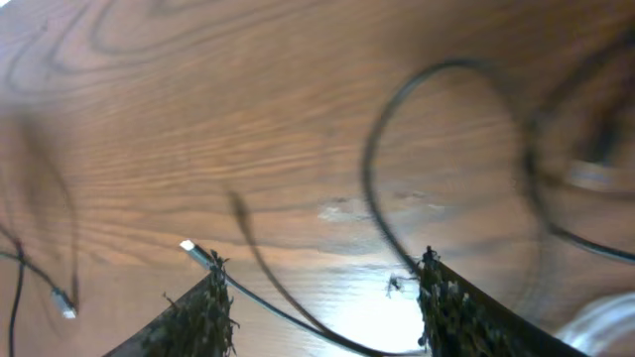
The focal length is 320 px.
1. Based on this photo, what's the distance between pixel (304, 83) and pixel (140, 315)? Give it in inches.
11.5 inches.
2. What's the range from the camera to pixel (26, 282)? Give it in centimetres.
44.6 centimetres.
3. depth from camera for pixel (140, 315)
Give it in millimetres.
334 millimetres.
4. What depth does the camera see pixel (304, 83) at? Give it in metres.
0.234 metres.
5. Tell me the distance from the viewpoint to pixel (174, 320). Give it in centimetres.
6.8 centimetres.
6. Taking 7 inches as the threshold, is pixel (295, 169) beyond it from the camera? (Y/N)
Y.
